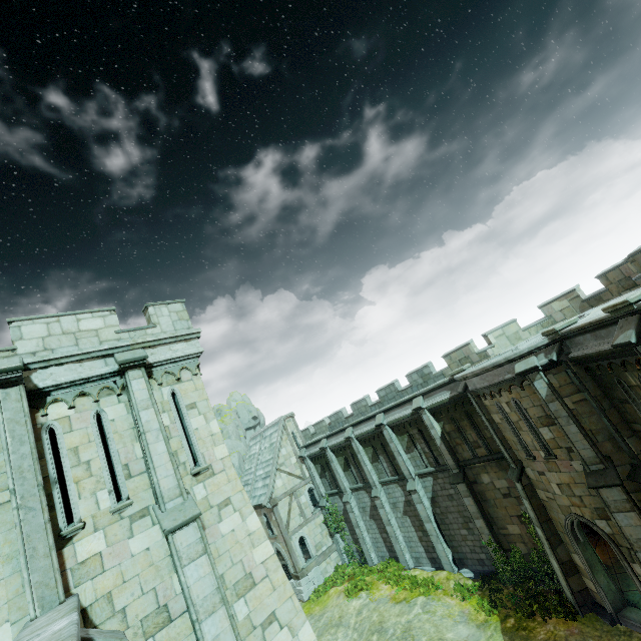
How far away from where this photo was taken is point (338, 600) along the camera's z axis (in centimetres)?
2242

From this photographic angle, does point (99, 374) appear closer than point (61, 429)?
No

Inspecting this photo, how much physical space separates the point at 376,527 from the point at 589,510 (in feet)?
53.1

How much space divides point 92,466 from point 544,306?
76.1 ft

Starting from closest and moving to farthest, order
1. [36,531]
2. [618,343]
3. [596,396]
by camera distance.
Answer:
[36,531] < [618,343] < [596,396]

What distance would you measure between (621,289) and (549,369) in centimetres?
858

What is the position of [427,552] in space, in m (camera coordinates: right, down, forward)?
(6.98, 15.18, 20.98)

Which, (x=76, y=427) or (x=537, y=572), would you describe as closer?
(x=76, y=427)

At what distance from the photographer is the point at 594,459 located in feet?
37.4

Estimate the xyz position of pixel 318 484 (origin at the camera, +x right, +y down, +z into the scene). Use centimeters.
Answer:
(-14, 1484, 2905)

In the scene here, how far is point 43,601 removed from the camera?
20.0 ft

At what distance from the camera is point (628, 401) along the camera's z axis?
34.2 ft

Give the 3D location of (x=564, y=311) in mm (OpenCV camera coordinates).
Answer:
(14565, -508, 19141)

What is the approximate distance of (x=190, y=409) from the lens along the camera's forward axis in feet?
32.0

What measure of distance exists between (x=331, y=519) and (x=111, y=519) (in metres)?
24.6

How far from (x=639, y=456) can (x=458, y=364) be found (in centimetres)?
1117

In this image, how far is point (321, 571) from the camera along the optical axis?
85.6ft

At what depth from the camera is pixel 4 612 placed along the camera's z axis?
612 centimetres

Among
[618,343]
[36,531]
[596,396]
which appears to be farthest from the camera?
[596,396]

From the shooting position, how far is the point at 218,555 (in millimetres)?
8219

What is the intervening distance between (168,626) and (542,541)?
610 inches

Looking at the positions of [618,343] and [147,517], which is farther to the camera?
[618,343]

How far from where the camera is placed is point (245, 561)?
8430mm
